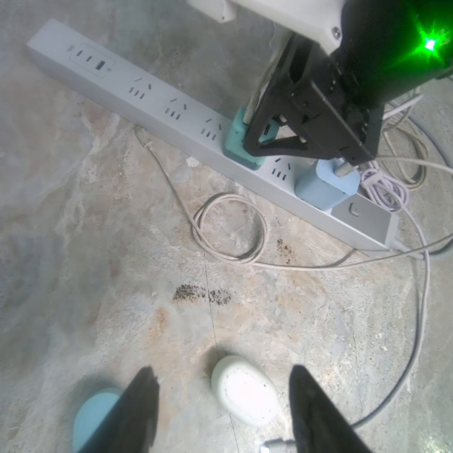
Test item: indicate whether the blue case at (95,412) is located left or right of the gripper.
Left
How far is the light blue charger from my fingertips (cm)?
20 centimetres
Distance and direction, both horizontal and vertical, from the gripper's aim to the white case at (244,390) (cm)?
Right 2 centimetres, down 11 centimetres
From where this photo was taken, how far away is the white case at (244,390) (cm)?
21 centimetres
The blue case at (95,412): how far above or below the gripper axis, as the wrist camera sees it (cm)?
Down 11 centimetres
How far past the fingertips, in the pointing direction, is the blue case at (95,412) (cm)?
5 centimetres
